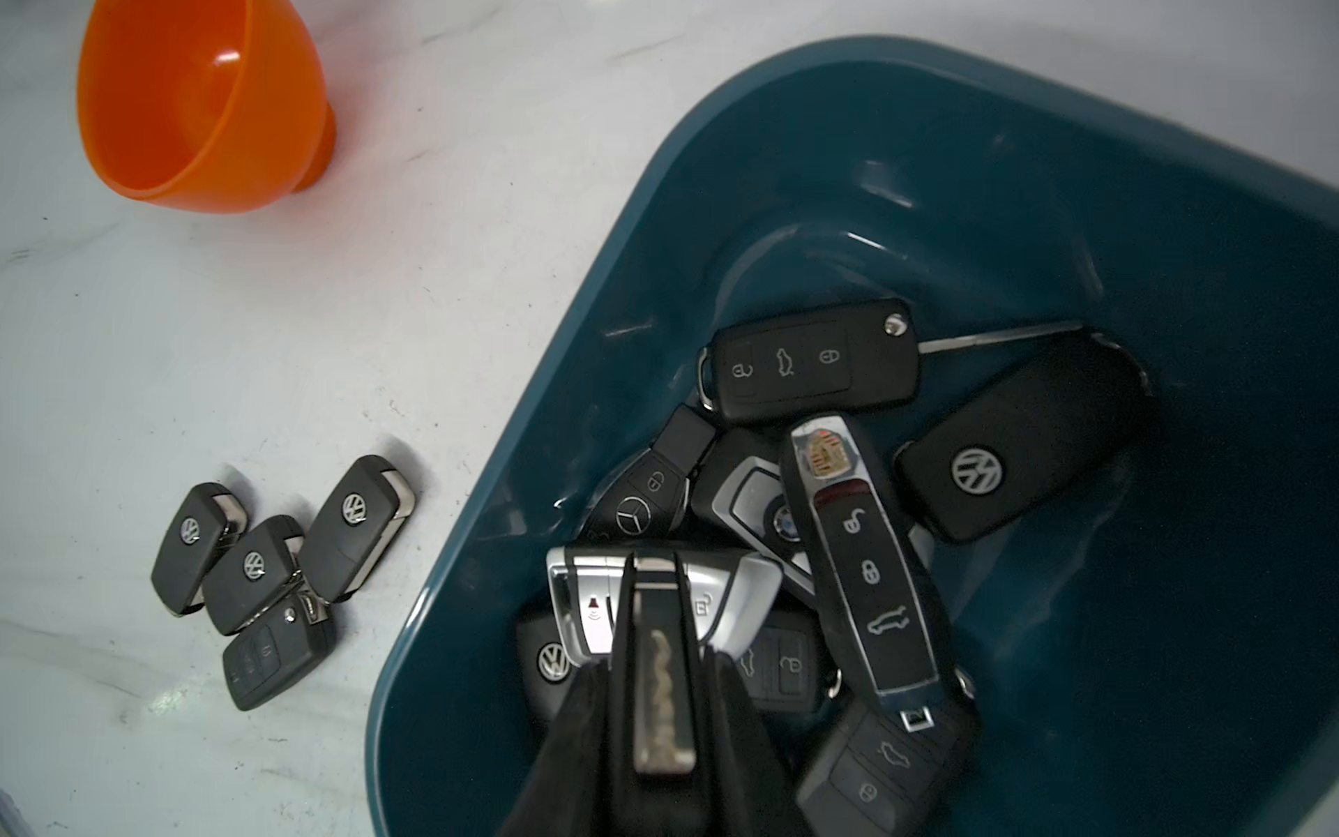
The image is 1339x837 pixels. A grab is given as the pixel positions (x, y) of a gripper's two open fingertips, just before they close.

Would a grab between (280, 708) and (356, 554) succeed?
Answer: No

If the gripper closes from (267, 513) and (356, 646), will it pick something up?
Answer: Yes

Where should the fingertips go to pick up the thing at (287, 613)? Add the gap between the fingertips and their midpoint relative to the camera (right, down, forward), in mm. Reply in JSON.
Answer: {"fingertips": [[280, 504], [300, 700]], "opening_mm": 90, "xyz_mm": [-180, 85, 233]}

